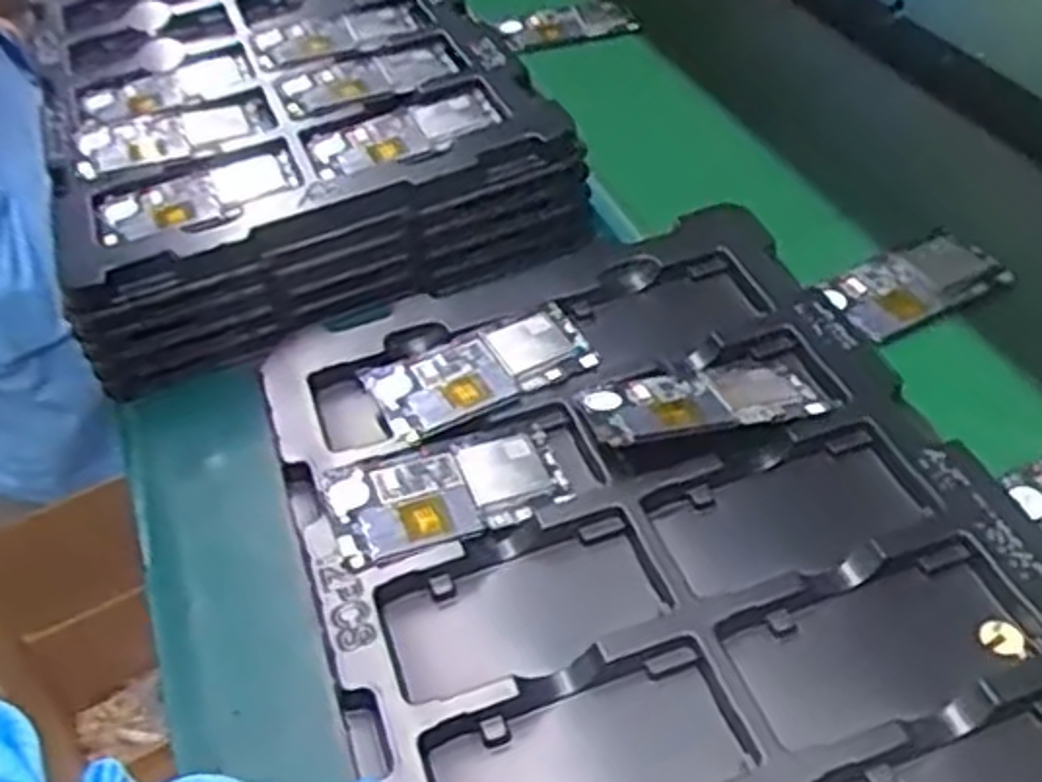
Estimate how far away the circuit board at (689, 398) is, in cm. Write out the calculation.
Edge pixels: (585, 418), (815, 384)
True span ≈ 12.7 cm
Apparent span = √((815 - 585)² + (418 - 384)²) = 232 px
Focal length ≈ 1090 px
Depth = focal length · true span / apparent span = 1090 · 12.7 / 232 = 59.7 cm
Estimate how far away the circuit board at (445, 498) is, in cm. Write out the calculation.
Edge pixels: (332, 526), (556, 459)
True span ≈ 12.3 cm
Apparent span = √((556 - 332)² + (526 - 459)²) = 234 px
Depth = focal length · true span / apparent span = 1090 · 12.3 / 234 = 57.3 cm
